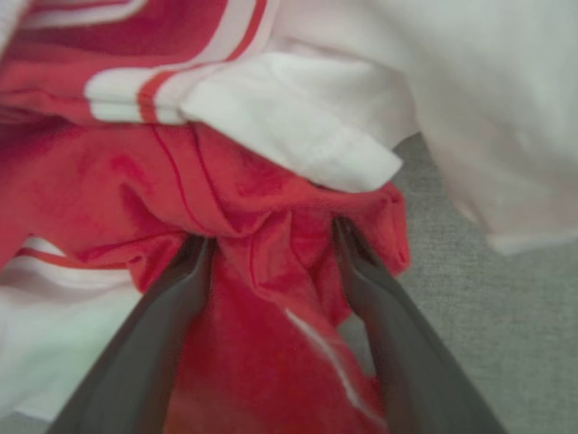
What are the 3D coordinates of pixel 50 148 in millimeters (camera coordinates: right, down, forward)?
(-69, -20, 77)

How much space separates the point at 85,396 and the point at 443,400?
68 mm

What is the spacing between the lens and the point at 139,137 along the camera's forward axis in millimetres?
78

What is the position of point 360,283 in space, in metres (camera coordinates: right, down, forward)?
(0.020, 0.019, 0.085)

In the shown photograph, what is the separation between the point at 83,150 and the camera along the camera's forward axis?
0.078 metres

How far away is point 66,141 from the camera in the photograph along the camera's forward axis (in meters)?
0.077

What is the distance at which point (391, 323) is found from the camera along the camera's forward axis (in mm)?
72

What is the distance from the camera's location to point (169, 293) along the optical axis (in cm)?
7.4

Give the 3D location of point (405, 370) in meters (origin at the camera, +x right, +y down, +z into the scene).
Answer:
(0.024, 0.032, 0.063)

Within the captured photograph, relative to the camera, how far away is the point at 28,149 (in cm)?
7.7

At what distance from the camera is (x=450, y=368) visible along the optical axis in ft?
0.204

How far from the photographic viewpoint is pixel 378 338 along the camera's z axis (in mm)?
76

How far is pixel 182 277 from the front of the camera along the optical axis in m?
0.079

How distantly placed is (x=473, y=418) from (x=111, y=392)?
2.64 inches
